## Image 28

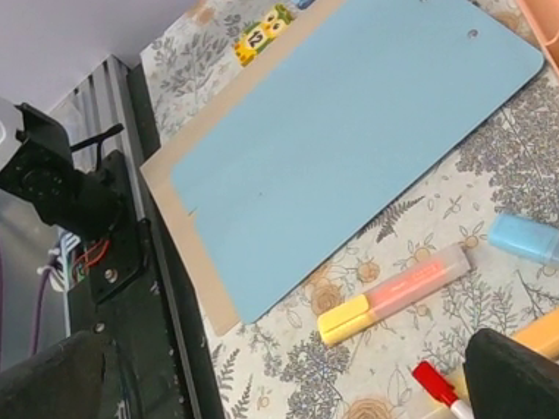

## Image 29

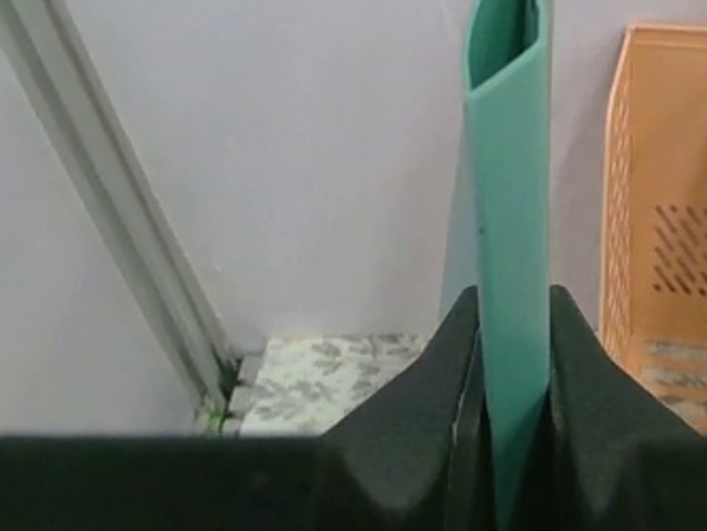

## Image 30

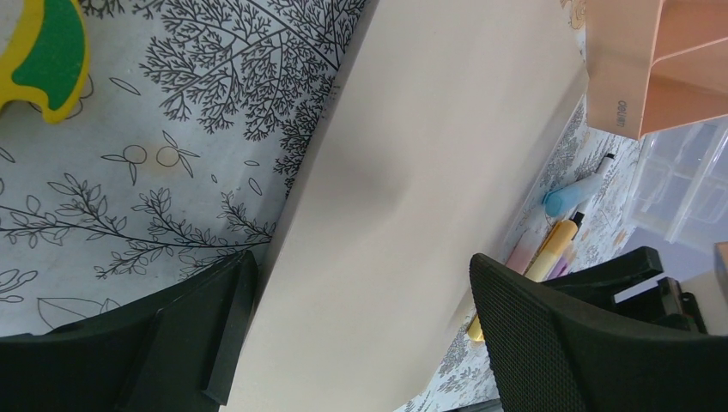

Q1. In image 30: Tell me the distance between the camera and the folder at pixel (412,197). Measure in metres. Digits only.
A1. 0.193

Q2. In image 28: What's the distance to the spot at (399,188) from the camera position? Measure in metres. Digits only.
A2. 0.493

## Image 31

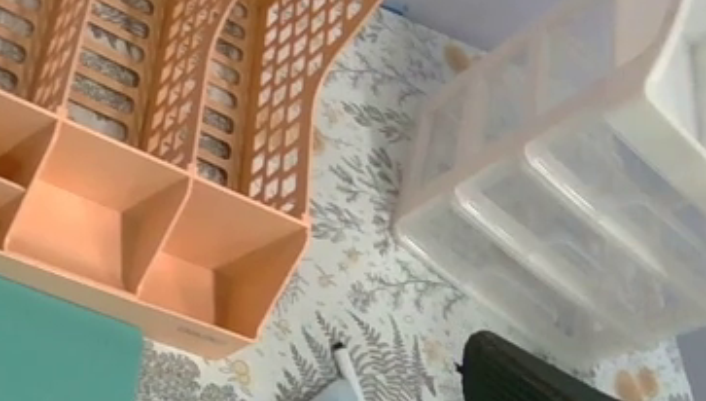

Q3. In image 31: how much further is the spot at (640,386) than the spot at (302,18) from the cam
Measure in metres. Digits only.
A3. 0.212

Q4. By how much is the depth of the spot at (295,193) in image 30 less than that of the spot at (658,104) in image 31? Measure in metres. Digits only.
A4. 0.402

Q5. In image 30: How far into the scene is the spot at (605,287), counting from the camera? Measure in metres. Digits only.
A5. 0.276

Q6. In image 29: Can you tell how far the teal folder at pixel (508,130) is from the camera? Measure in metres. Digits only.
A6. 0.089

